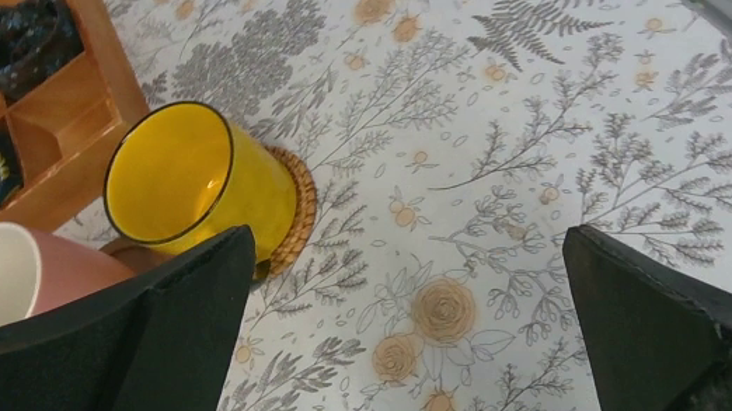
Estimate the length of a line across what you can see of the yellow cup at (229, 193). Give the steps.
True size ~ 11.5 cm
Edge pixels: (114, 155), (295, 215)
Apparent size = sqrt((295 - 114)**2 + (215 - 155)**2) = 191 px
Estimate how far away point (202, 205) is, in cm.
39.1
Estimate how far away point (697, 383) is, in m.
0.08
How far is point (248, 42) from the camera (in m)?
0.46
